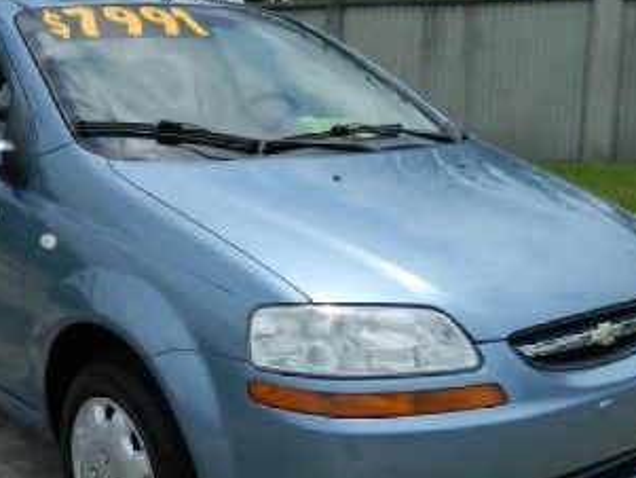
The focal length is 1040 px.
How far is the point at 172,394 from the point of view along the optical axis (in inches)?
94.8

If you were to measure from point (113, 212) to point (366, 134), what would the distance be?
1019 millimetres

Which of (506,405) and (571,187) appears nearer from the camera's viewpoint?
(506,405)

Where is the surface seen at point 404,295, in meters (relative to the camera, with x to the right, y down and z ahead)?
(0.19, 0.13, 2.37)

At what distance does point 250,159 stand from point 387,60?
34.9ft

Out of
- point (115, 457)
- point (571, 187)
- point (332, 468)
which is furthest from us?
point (571, 187)

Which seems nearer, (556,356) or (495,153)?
(556,356)

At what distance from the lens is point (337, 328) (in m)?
2.30

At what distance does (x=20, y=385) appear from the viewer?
3.10 meters

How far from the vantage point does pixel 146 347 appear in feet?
8.09

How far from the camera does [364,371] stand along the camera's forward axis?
2.28m

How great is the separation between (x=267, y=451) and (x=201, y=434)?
7.0 inches

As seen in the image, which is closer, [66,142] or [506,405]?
[506,405]

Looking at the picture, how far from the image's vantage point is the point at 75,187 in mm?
2831

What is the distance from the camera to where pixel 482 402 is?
7.58 ft

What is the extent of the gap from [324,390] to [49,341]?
0.98m

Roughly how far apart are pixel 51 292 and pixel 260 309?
80 cm

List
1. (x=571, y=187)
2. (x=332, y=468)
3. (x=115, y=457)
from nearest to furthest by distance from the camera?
(x=332, y=468)
(x=115, y=457)
(x=571, y=187)

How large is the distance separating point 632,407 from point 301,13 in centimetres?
1129

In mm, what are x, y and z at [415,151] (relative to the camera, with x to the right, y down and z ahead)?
(302, -274, 3317)

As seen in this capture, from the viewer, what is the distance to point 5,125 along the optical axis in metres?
3.15

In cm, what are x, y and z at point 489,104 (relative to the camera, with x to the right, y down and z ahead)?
(208, -164, 1306)

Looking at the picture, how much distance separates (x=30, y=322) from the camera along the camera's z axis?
294 centimetres
